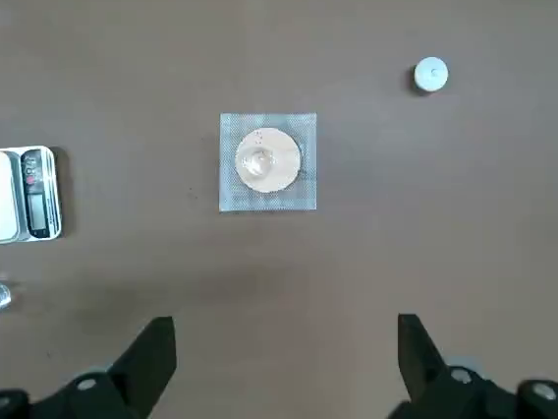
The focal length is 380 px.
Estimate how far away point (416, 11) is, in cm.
61.2
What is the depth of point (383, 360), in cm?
63.0
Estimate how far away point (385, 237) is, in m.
0.624
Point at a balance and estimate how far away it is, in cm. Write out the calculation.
Pixel: (27, 192)
Opposite edges: (28, 147), (28, 241)
Size in pixels = 241 - 147 = 94 px
Physical size ~ 14.8 cm
Distance from the camera = focal length * physical size / size in pixels = 380 * 14.8 / 94 = 59.8 cm
